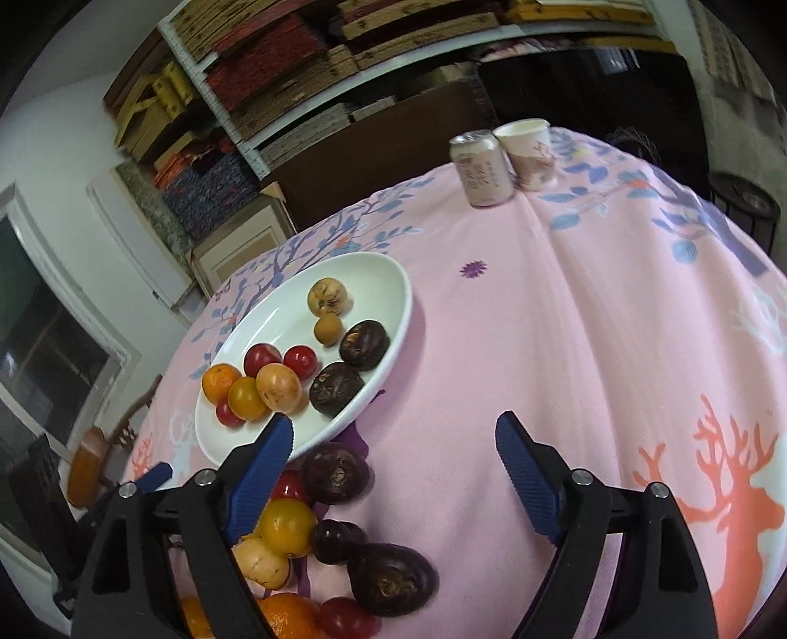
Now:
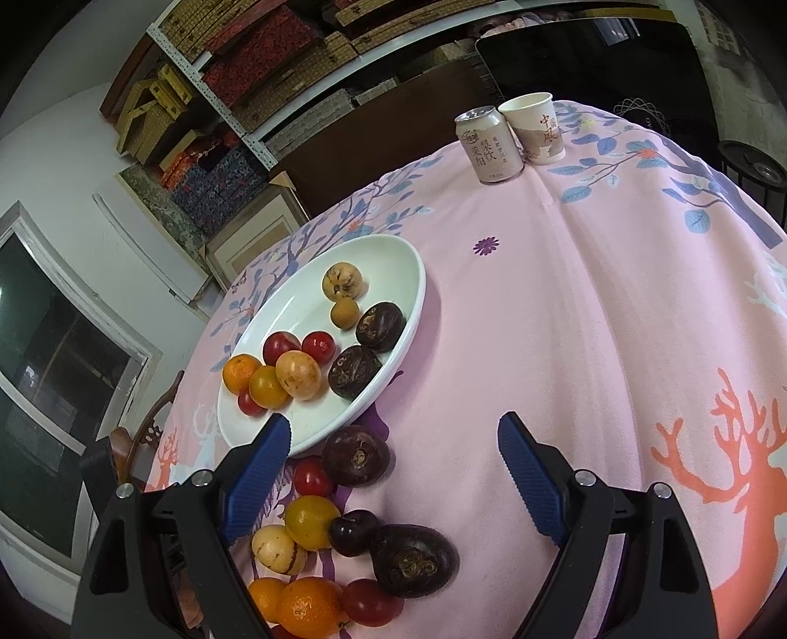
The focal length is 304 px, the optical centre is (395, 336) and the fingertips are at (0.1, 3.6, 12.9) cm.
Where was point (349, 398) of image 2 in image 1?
[329, 415]
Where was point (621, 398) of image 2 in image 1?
[604, 423]
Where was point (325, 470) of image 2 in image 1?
[304, 485]
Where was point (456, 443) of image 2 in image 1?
[437, 464]
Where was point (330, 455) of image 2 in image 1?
[309, 471]
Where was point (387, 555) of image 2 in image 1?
[366, 574]
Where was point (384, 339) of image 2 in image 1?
[368, 357]
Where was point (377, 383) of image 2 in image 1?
[359, 401]
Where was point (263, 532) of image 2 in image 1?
[245, 544]
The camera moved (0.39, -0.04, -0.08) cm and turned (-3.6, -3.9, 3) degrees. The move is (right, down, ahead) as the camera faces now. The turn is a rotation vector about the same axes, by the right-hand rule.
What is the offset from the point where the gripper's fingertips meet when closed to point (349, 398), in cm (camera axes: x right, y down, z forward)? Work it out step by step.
Match in image 1: (329, 415)
Lens distortion: small
Without the rotation = (329, 415) rotated by (3.6, 3.9, -3) degrees = (355, 397)
Disparity in x = 355 - 349 = 6 px, too small to triangulate
Depth by eye ≈ 21.5 cm
Right of the camera = (x - centre x) · depth / focal length = (349 - 395) · 21.5 / 304 = -3.3 cm
Down from the camera = (y - centre y) · depth / focal length = (398 - 336) · 21.5 / 304 = 4.4 cm
Offset = (right, down, depth) - fingertips = (-3.3, 4.4, 21.5) - (0.1, 3.6, 12.9) = (-3.4, 0.8, 8.6) cm
If I closed now, would that point be between the fingertips? no
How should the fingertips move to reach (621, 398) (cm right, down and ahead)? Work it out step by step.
Match in image 1: (604, 423)
Lens distortion: too large to triangulate
Depth by eye ≈ 12.6 cm
Right of the camera ≈ 12.0 cm
Down from the camera ≈ 3.3 cm
Offset = (right, down, depth) - fingertips = (12.0, 3.3, 12.6) - (0.1, 3.6, 12.9) = (11.9, -0.3, -0.3) cm
If I closed now, would that point be between the fingertips? no
